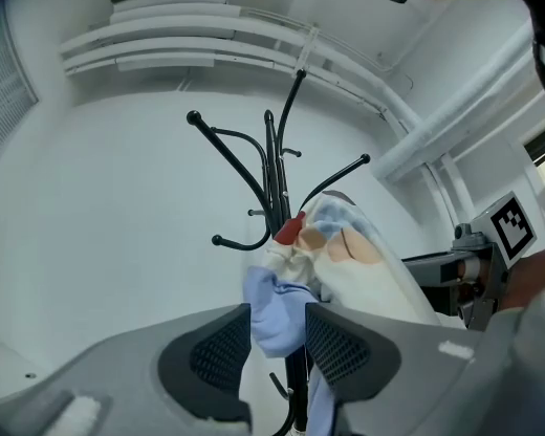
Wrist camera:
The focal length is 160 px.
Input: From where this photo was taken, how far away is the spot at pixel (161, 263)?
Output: about 55.7 centimeters
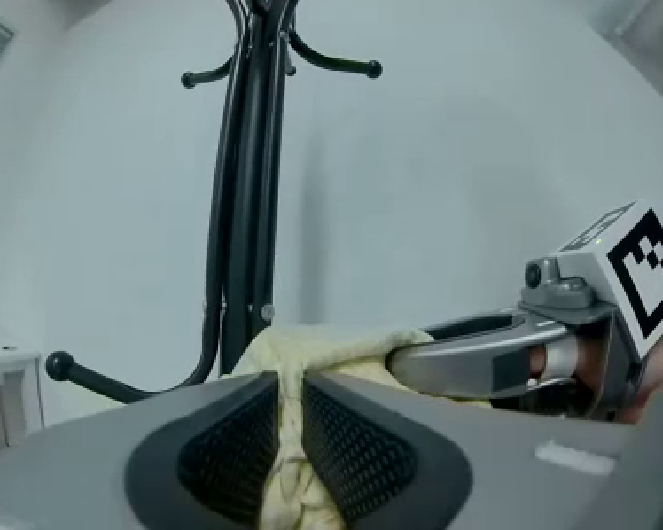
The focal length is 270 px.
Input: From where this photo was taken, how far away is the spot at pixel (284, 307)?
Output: about 61.2 centimeters
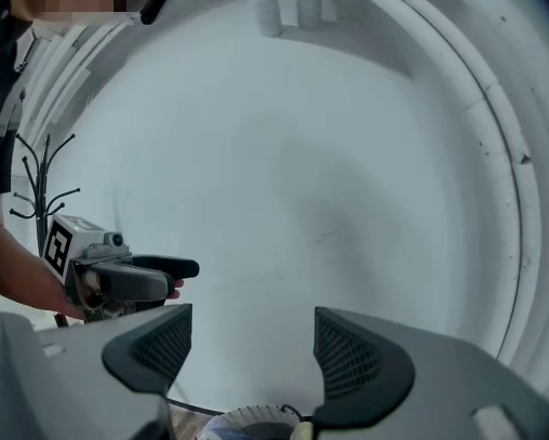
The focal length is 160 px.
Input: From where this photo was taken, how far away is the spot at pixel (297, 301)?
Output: about 54.0 centimeters
